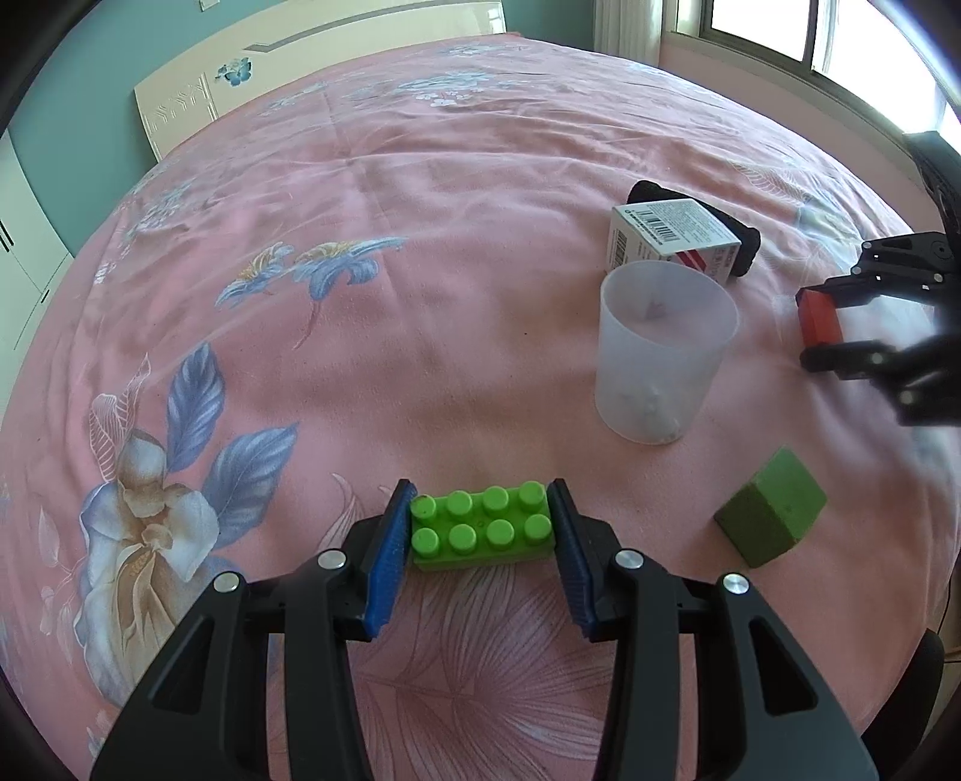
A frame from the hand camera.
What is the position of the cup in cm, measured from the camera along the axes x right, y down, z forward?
(7.2, -3.1, 12.9)

